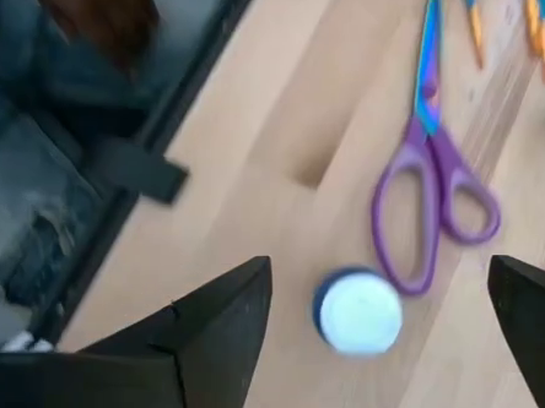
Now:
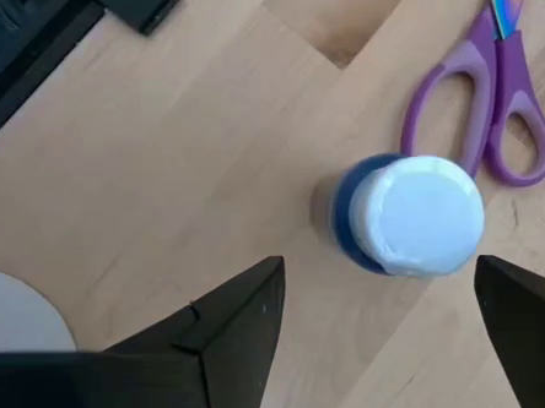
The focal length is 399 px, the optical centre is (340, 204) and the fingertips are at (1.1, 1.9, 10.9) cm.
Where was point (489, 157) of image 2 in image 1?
[447, 227]
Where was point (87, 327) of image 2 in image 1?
out of view
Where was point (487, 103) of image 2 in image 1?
[433, 187]
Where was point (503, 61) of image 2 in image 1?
[437, 151]
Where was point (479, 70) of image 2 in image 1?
[419, 163]
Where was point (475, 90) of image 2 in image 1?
[421, 179]
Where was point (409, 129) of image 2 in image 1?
[376, 226]
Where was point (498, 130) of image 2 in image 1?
[448, 205]
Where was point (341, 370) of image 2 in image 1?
out of view
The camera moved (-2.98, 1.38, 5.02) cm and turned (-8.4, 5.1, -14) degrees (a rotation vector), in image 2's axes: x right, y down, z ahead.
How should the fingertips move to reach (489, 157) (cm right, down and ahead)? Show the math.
Same point in image 1: (447, 227)
Lens distortion: small
With the camera's turn undone = (447, 227) rotated by (8.4, -5.1, 14) degrees = (408, 190)
Shift in x = 408 - 489 = -81 px
Pixels from centre = 408 - 340 = 68 px
Depth = (focal length * move right - pixels from centre * move ahead) / shift = (399 * (-2.98) - 68 * 5.02) / (-81) = (-1189.02 - 341.36) / (-81) = -1530.38 / (-81) = 18.9 cm
Right of the camera = (x - centre x) * depth / focal length = (489 - 340) * 18.9 / 399 = 7.1 cm
Down from the camera = (y - centre y) * depth / focal length = (157 - 204) * 18.9 / 399 = -2.2 cm
From the fingertips = (right, down, depth) - fingertips = (7.1, -2.2, 18.9) - (1.1, 1.9, 10.9) = (6.0, -4.1, 8.0) cm
Between the fingers? no
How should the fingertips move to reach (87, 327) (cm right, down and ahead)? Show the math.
Same point in image 1: out of view, so can't triangulate
Depth by eye ~ 16.9 cm
Right of the camera ~ -10.9 cm
Down from the camera ~ 5.3 cm
From the fingertips = (right, down, depth) - fingertips = (-10.9, 5.3, 16.9) - (1.1, 1.9, 10.9) = (-12.0, 3.4, 6.0) cm
Between the fingers? no
